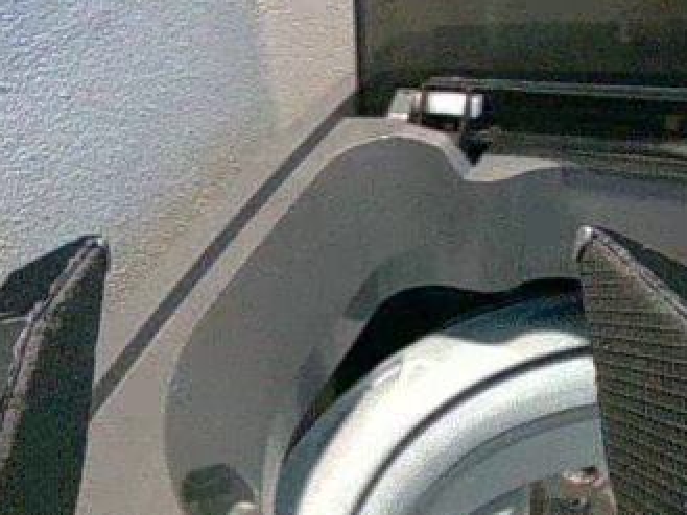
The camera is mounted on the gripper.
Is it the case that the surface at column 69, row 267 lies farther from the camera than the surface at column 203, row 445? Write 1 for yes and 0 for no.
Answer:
0
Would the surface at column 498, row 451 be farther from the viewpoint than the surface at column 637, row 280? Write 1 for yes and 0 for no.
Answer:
1
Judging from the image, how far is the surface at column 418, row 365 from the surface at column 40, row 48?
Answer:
approx. 0.272 metres
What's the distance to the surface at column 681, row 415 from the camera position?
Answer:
approx. 0.087 metres
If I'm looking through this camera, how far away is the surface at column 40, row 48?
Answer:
approx. 0.460 metres
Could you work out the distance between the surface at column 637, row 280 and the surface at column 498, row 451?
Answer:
approx. 0.398 metres
